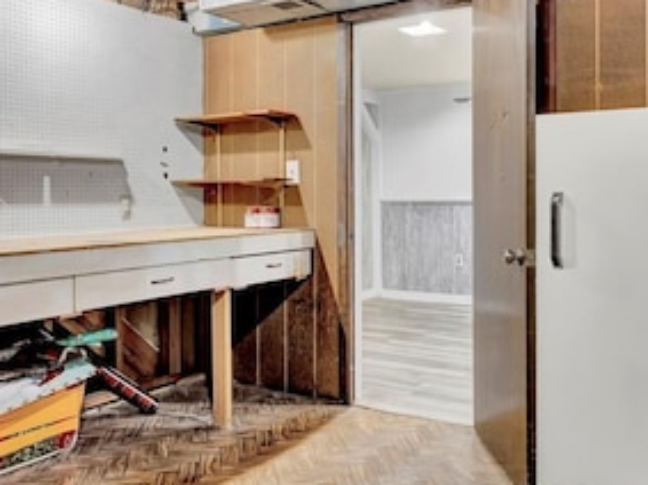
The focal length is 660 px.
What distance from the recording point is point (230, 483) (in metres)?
2.75

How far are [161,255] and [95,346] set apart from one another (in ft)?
3.49

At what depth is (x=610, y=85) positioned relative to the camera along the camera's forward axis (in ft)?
8.94

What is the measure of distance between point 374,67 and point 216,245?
11.3 feet

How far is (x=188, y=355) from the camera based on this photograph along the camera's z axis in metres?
4.19

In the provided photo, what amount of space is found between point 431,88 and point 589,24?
164 inches

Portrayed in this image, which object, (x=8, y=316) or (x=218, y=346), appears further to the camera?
(x=218, y=346)

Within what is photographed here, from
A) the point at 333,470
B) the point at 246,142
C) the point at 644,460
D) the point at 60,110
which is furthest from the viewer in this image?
the point at 246,142

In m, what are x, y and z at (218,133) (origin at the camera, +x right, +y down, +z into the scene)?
(-0.65, -0.70, 4.17)

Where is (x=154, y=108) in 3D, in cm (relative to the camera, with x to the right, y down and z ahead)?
(-97, -79, 388)

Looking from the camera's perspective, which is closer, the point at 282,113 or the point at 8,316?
the point at 8,316

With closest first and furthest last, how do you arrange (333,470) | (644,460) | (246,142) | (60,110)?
(644,460) < (333,470) < (60,110) < (246,142)

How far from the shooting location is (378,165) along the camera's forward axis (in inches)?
282

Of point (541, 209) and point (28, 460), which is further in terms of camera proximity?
point (28, 460)

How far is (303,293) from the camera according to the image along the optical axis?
3.83 m

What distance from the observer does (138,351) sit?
3.96 m

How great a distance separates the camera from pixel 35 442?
9.75 ft

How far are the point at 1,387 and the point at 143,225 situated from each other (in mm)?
1304

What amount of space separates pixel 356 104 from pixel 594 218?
1.75 meters

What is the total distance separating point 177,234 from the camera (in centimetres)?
337

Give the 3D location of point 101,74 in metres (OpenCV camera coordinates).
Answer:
(-1.18, -0.92, 3.59)

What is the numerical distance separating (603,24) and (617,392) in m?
1.57

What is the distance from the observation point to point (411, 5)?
10.8 feet
